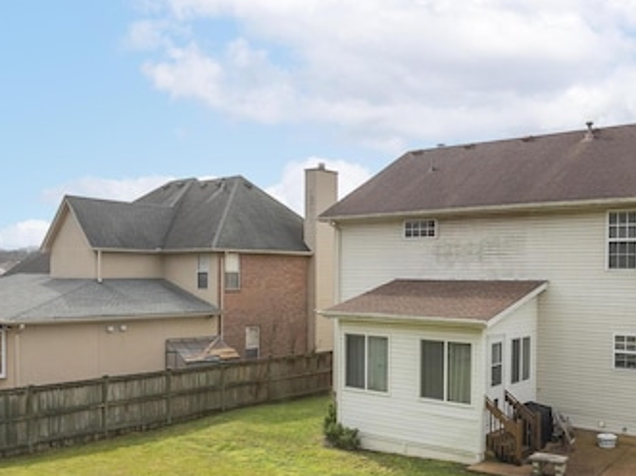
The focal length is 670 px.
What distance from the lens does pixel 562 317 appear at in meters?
16.6

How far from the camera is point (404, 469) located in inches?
561

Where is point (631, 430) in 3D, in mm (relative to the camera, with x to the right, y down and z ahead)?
(7698, 4728, 15255)

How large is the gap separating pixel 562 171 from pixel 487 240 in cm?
280

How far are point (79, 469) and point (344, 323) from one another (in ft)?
22.7

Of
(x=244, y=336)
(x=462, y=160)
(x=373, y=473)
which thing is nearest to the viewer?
(x=373, y=473)

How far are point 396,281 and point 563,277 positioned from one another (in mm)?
5270

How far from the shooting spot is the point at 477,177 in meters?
20.3

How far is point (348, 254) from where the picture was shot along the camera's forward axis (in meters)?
22.1

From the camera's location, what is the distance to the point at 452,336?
14841 millimetres

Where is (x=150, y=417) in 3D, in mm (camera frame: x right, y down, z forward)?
(-4716, 5158, 19237)

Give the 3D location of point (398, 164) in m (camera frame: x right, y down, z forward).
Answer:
(2.97, -2.63, 24.19)

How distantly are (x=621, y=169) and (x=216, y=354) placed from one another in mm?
15741

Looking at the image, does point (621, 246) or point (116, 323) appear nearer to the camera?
point (621, 246)

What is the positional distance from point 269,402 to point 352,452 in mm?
6967

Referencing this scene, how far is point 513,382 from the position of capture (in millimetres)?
15768

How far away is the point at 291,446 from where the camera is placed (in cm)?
1649

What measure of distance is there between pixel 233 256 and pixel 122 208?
5.63 meters

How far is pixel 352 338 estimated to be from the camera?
1694 cm

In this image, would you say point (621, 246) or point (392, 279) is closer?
point (621, 246)

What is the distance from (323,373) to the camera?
24.5m

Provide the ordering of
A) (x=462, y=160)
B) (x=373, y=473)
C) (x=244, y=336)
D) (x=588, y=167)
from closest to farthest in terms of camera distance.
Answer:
1. (x=373, y=473)
2. (x=588, y=167)
3. (x=462, y=160)
4. (x=244, y=336)
